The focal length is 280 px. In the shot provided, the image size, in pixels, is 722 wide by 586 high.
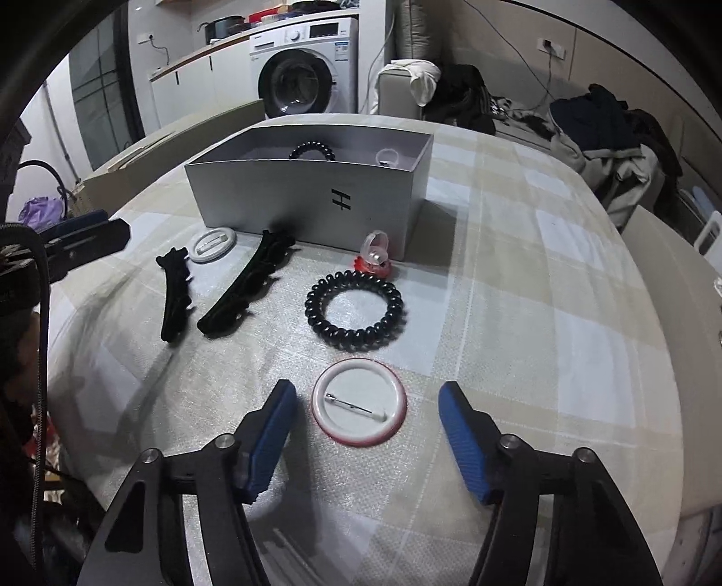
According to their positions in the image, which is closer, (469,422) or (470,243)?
(469,422)

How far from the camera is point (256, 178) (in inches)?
6.31

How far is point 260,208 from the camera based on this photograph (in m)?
0.180

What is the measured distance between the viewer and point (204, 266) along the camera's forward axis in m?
0.180

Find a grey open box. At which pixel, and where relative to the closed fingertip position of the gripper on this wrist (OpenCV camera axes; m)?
(307, 199), offset (-0.040, -0.109, 0.034)

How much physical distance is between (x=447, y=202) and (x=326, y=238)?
12.5cm

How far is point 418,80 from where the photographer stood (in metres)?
0.758

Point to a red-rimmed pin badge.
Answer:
(359,408)

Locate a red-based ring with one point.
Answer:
[375,259]

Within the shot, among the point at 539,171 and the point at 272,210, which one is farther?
the point at 539,171

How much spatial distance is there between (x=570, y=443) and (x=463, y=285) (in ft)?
0.381

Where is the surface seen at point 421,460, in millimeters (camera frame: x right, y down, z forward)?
(22, 63, 105)

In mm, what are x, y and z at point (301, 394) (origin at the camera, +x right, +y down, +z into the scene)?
(-32, 38, 124)

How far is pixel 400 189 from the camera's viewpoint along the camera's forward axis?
142 millimetres

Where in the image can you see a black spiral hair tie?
(354,311)

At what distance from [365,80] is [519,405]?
4.780 feet

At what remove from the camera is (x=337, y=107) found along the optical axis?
1097mm

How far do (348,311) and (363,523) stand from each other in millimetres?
109

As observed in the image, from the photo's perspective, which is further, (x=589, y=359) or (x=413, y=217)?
(x=413, y=217)

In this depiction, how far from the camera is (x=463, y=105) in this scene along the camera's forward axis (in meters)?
0.869

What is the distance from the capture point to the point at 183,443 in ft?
0.337
